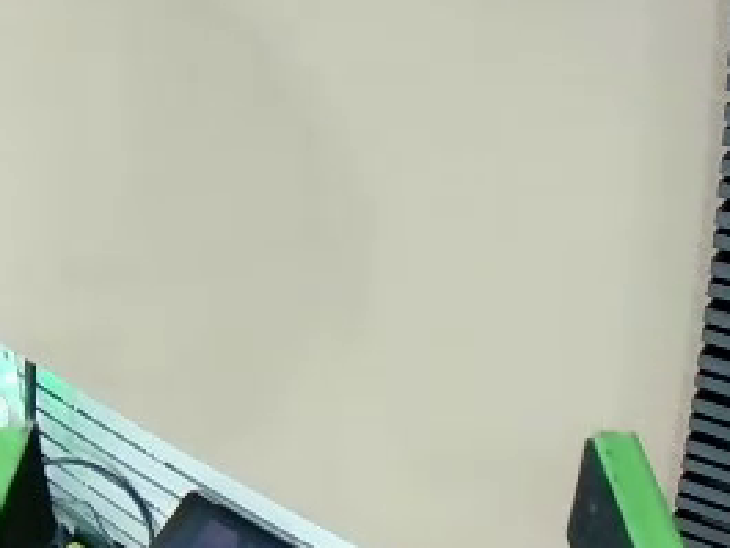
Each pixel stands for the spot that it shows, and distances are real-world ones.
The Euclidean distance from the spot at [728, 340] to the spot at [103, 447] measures 70.1 centimetres.
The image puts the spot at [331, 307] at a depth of 42.4 centimetres.
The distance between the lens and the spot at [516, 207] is 34.9 centimetres.
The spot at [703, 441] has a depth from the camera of 30.5 centimetres.
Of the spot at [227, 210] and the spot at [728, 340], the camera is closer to the spot at [728, 340].
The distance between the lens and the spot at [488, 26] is 33.0 centimetres.
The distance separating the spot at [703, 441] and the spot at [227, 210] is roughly 23.8 centimetres.
